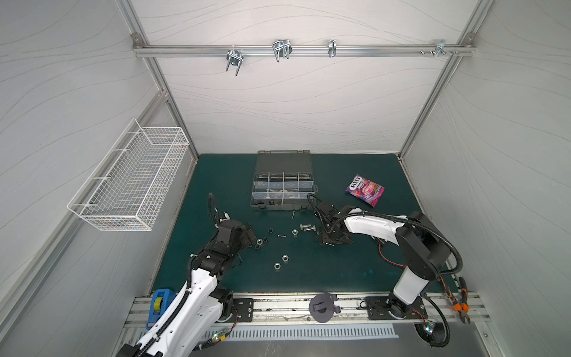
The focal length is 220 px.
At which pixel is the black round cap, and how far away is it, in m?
(322, 308), 0.737 m
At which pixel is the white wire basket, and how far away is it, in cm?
(130, 189), 69.9 cm
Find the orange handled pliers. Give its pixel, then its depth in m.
(464, 305), 0.756 m
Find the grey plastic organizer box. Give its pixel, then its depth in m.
(282, 180), 1.072 m
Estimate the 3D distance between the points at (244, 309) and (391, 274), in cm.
56.1
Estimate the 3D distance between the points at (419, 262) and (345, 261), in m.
0.43
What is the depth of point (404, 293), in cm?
62.4
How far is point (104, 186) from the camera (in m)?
0.62
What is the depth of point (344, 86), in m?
0.96
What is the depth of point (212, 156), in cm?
121.6
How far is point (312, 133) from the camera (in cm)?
116.6
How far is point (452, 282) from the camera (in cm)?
82.0
